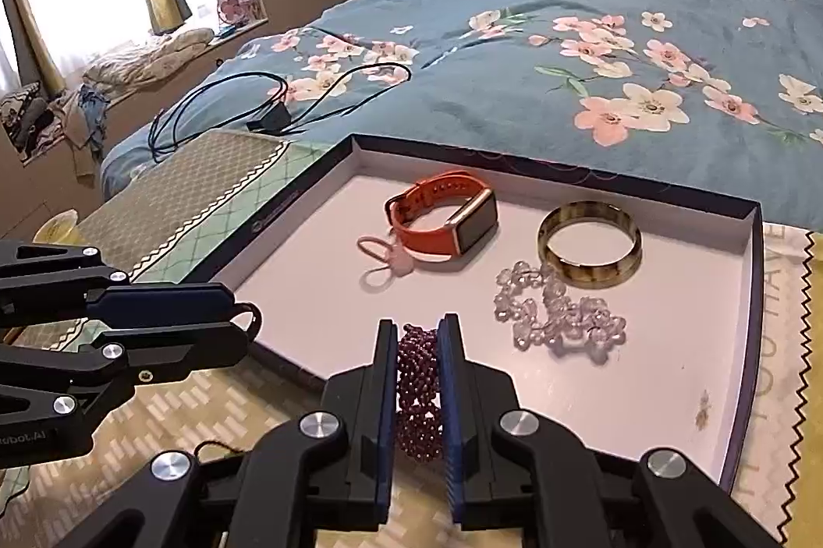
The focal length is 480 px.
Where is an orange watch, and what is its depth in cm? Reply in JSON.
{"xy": [473, 220], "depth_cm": 28.2}
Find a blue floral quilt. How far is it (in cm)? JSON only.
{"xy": [704, 54], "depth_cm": 65.6}
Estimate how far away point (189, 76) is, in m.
2.064
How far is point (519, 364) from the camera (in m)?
0.219
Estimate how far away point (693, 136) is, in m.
0.452
